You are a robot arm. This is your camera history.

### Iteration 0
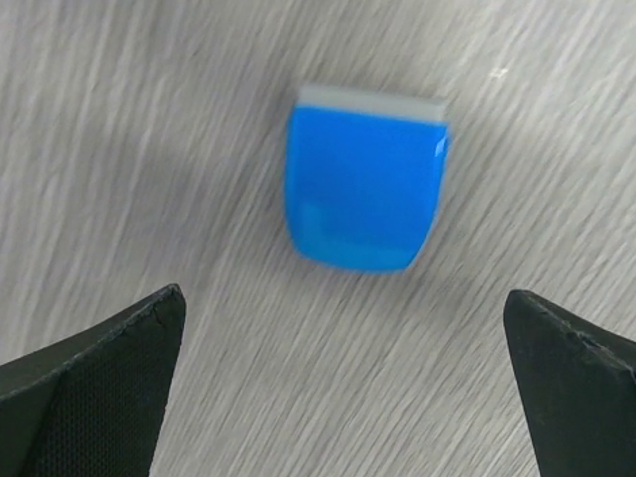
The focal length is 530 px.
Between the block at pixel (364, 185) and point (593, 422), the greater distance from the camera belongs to the block at pixel (364, 185).

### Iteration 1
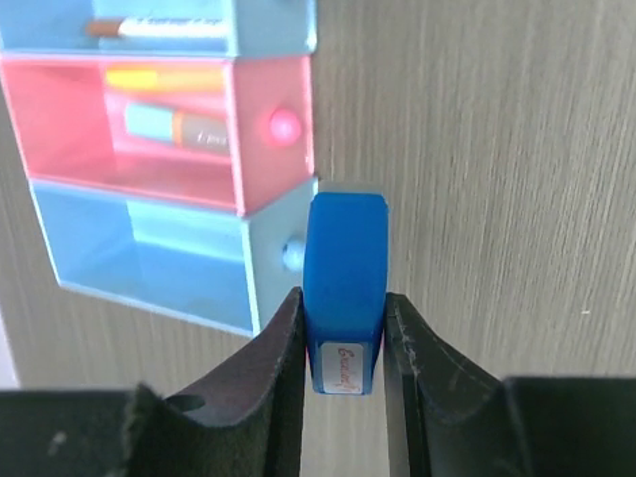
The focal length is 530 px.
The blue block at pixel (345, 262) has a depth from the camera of 13 centimetres.
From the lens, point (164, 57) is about 26 centimetres away.

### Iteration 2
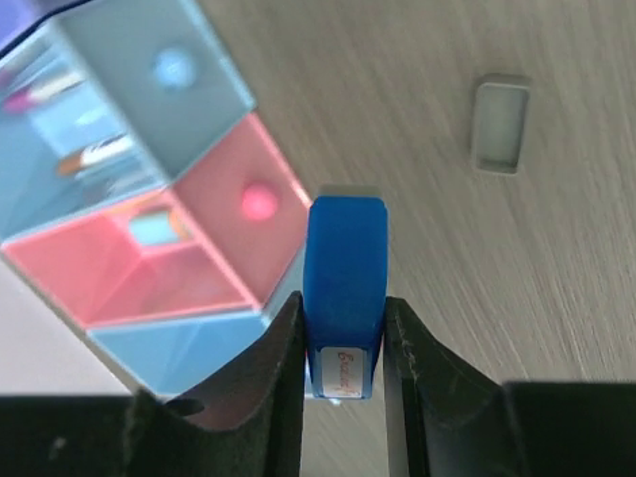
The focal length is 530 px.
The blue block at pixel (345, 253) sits 13 centimetres from the camera.
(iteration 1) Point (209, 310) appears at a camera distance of 33 centimetres.
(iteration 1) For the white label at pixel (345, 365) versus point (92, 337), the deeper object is point (92, 337).

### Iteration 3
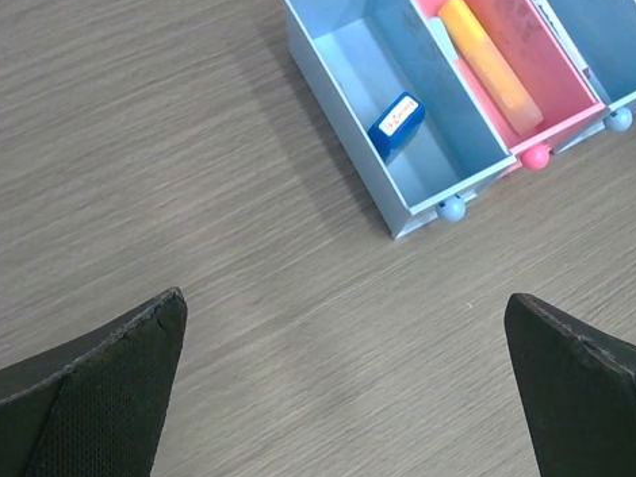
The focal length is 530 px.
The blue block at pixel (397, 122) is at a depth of 33 centimetres.
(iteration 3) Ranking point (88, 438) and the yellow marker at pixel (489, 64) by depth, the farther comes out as the yellow marker at pixel (489, 64).
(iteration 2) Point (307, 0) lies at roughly 23 centimetres from the camera.
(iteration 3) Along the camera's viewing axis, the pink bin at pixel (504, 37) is 38 centimetres out.
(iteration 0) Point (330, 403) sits 19 centimetres from the camera.
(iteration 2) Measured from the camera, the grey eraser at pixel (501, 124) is 23 centimetres away.
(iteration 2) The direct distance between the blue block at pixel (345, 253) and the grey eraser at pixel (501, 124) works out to 14 centimetres.
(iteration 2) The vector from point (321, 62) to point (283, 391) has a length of 19 centimetres.
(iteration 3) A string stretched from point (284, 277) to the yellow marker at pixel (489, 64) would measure 22 centimetres.
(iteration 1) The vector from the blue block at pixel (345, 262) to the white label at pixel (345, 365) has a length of 3 centimetres.
